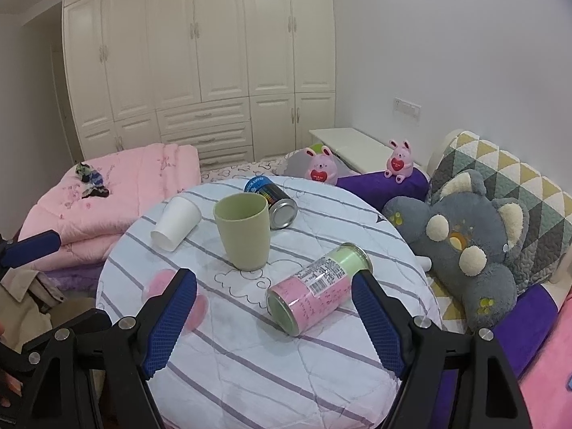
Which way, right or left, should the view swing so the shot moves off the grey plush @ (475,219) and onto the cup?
left

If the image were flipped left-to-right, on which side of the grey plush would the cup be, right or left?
right

